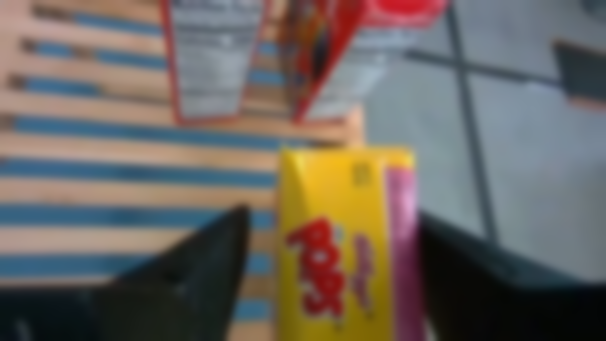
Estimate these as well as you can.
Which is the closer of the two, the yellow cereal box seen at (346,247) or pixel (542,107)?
yellow cereal box seen at (346,247)

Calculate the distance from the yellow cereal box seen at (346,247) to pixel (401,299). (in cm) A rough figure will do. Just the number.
2

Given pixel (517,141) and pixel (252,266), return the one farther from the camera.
pixel (517,141)

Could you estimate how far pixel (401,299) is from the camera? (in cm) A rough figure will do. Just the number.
8

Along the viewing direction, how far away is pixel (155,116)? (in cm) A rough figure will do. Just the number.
21

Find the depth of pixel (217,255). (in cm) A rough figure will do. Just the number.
7

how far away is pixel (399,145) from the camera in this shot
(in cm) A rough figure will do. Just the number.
151

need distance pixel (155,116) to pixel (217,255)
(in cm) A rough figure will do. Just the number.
16

